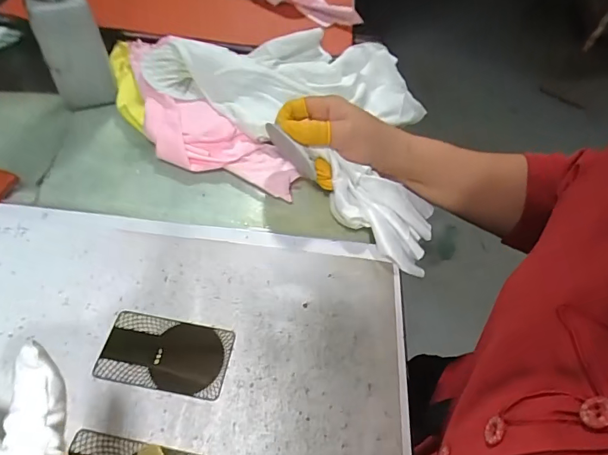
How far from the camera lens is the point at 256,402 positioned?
0.925 ft

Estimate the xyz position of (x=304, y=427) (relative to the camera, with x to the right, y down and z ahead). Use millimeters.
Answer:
(1, 130, 275)

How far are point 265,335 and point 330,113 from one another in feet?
0.626

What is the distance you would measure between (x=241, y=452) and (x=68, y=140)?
13.14 inches

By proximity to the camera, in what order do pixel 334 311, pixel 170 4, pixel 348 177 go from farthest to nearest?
1. pixel 170 4
2. pixel 348 177
3. pixel 334 311

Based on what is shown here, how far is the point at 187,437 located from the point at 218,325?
7.6 centimetres

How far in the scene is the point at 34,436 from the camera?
0.529 ft

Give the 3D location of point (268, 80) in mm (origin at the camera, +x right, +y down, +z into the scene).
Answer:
(-37, -151, 437)

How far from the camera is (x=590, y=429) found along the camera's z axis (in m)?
0.149

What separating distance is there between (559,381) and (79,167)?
40.6cm

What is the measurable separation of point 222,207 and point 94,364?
0.162 m

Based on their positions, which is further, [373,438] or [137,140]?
[137,140]

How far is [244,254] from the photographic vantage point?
0.347 m

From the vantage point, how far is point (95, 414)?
0.270m

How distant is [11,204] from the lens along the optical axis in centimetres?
36.1

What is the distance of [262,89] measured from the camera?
43.4 cm

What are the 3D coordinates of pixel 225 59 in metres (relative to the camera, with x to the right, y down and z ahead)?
(-0.081, -0.174, 0.441)

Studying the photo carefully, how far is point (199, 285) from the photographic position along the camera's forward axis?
0.329 meters

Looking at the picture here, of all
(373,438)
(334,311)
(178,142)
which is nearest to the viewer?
(373,438)

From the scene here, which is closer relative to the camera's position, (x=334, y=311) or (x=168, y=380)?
(x=168, y=380)

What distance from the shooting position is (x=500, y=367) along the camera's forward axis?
0.204 meters

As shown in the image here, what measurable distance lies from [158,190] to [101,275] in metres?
0.095

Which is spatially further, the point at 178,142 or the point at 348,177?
the point at 178,142
